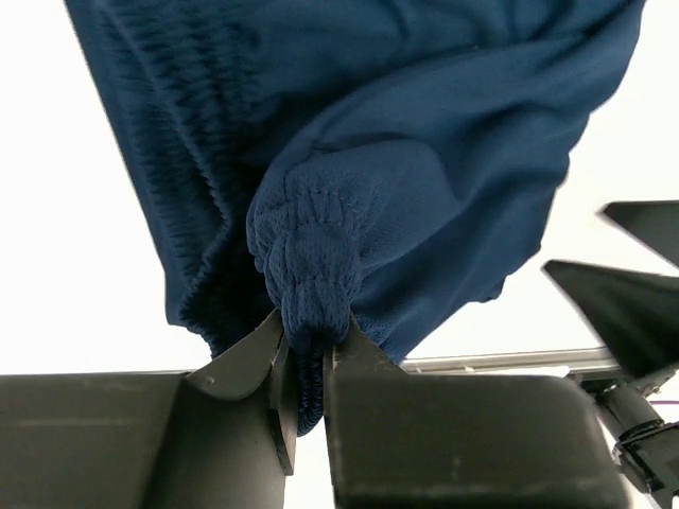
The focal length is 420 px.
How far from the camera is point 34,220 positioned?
0.773 feet

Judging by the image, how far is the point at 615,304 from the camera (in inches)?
8.97

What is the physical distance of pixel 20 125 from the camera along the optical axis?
20.2cm

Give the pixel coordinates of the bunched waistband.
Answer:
[309, 256]

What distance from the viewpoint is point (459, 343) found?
1.365 feet

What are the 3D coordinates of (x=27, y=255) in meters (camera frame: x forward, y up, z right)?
(0.250, 0.002, -0.185)

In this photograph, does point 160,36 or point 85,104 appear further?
point 85,104

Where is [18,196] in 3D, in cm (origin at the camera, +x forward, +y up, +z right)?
(22.5, 3.4, -17.1)

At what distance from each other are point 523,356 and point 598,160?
9.85 inches

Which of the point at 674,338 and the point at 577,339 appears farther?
the point at 577,339

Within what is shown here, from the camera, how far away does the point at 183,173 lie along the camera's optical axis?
193 mm

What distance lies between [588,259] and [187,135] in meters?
0.348

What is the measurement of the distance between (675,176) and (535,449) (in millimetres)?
388

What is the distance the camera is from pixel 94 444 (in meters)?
0.031

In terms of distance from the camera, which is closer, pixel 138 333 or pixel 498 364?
pixel 138 333

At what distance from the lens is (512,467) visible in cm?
2.9

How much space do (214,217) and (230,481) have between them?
0.525 feet

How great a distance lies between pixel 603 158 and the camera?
0.290 m
